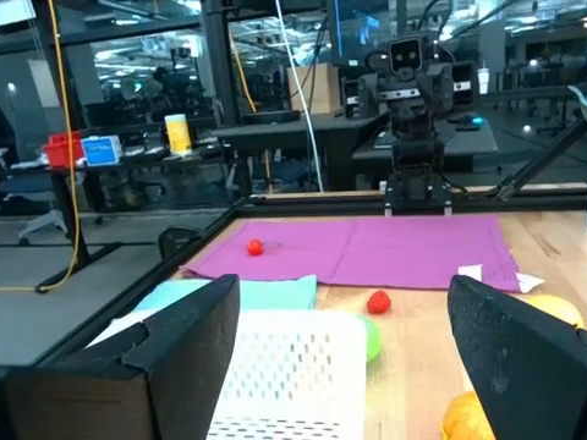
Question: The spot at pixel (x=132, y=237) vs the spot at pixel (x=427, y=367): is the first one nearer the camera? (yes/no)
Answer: no

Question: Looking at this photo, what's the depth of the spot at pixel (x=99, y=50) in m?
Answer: roughly 3.63m

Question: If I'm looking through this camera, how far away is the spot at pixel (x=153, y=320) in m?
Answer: roughly 0.08m

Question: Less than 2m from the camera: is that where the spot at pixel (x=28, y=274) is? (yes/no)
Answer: no

